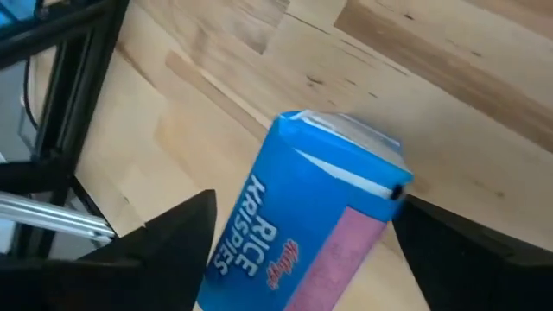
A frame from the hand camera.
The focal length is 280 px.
| deeper object, the spot at (110, 181) vs the spot at (452, 246) | The spot at (110, 181). |
| more remote of the spot at (207, 23) and the spot at (487, 73) | The spot at (207, 23). |
| deeper of the spot at (213, 20) and the spot at (428, 295) | The spot at (213, 20). |
| lens-to-spot at (302, 41) distance | 20.1 cm. |
